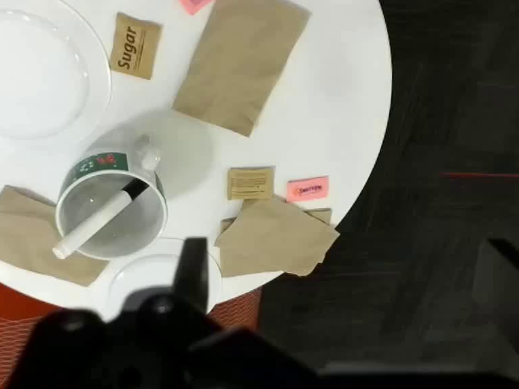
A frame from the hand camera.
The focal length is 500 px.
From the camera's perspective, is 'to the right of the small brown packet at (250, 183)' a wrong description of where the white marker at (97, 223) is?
yes
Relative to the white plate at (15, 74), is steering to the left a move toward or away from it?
toward
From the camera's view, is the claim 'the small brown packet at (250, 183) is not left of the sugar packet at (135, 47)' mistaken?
no
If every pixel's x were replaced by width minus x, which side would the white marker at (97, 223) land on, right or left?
right
